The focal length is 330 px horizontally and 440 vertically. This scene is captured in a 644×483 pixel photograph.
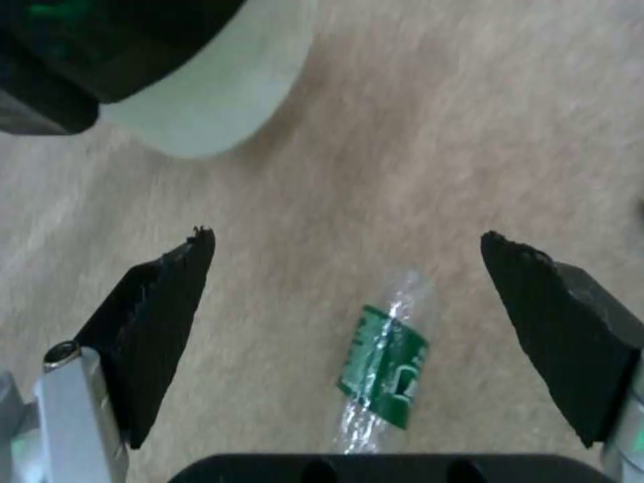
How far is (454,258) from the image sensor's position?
12.45 inches

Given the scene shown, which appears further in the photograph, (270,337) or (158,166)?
(158,166)

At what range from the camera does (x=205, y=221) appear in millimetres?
374

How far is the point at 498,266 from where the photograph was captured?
115 mm

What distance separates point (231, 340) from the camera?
0.328 m

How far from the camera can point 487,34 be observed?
15.25 inches

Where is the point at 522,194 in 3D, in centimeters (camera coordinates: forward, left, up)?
(32.4, -19.7, 3.6)

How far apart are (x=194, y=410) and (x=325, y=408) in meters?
0.126

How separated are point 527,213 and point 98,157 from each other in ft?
1.669

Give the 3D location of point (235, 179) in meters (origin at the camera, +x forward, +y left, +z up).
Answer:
(0.384, 0.103, 0.057)

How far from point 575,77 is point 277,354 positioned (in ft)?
1.257

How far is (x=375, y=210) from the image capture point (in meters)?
0.344

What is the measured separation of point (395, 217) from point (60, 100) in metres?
0.272

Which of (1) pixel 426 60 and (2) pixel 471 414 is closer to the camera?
(2) pixel 471 414

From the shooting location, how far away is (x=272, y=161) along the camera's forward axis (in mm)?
383

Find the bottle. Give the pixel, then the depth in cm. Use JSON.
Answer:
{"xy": [380, 365], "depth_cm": 24.5}

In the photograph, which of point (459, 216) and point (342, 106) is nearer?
point (459, 216)

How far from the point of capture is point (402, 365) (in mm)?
245
